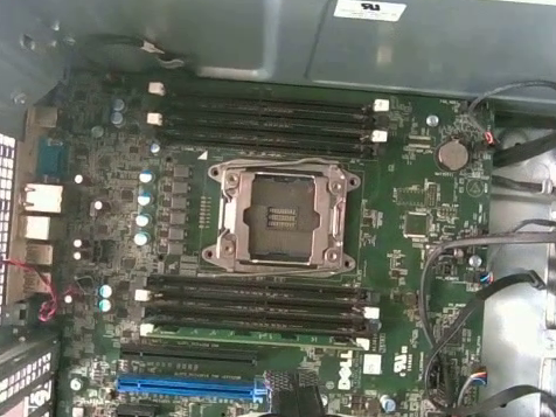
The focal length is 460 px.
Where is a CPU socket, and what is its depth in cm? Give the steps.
Position in the image: (280, 223)
Edges: (219, 213), (343, 219)
Apparent size = sqrt((343 - 219)**2 + (219 - 213)**2) = 124 px
True size ~ 8.3 cm
Distance = focal length * true size / apparent size = 460 * 8.3 / 124 = 30.8 cm
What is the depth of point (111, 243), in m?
0.310
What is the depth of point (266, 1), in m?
0.206
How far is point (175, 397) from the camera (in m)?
0.307
